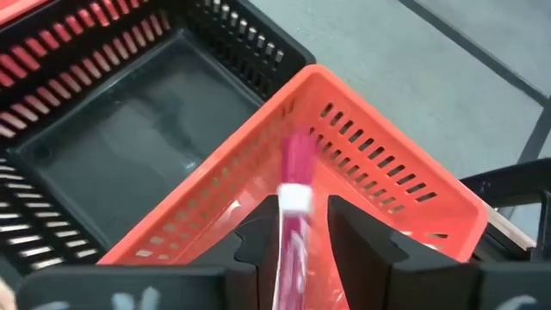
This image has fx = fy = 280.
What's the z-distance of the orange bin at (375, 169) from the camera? 159mm
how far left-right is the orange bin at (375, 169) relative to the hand 46mm to the right
